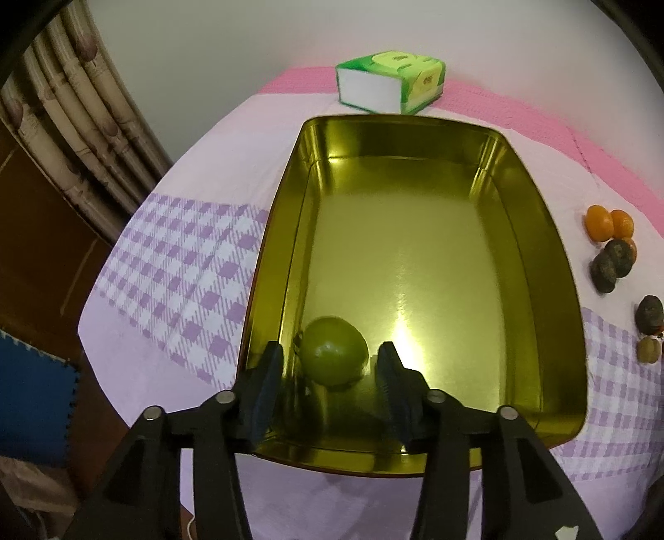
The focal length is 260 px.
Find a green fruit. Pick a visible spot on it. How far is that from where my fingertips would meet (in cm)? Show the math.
Where the fingertips would meet: at (330, 349), depth: about 13.1 cm
Green fruit: at (333, 349), depth: about 11.7 cm
Ahead = object depth - fingertip depth = 11.7 - 13.1 = -1.4 cm
Right of the fingertips: about 0.1 cm
Down from the fingertips: about -0.4 cm
Total distance = sqrt(ahead^2 + right^2 + down^2) = sqrt((-1.4)^2 + 0.1^2 + (-0.4)^2) = 1.5 cm
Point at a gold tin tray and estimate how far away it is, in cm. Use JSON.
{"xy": [416, 229], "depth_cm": 17.5}
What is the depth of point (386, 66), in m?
0.21
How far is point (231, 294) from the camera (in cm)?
16.9
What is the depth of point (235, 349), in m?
0.15
